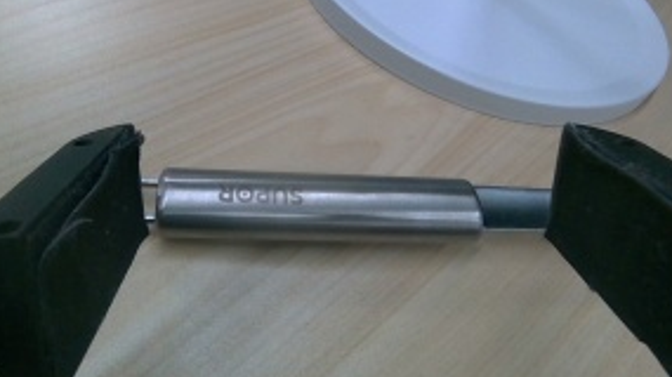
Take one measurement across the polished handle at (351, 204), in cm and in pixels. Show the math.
Real span: about 2.0 cm
Edge pixels: (350, 238), (352, 174)
Apparent span = sqrt((352 - 350)^2 + (238 - 174)^2) = 64 px
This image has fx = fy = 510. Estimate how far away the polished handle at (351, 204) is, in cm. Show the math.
Distance from the camera = focal length * real span / apparent span = 510 * 2.0 / 64 = 15.9 cm
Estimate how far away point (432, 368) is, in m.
0.143
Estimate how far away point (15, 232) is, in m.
0.063
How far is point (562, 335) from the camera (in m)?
0.157
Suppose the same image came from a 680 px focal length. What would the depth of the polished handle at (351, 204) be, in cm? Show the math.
Distance from the camera = focal length * real span / apparent span = 680 * 2.0 / 64 = 21.2 cm
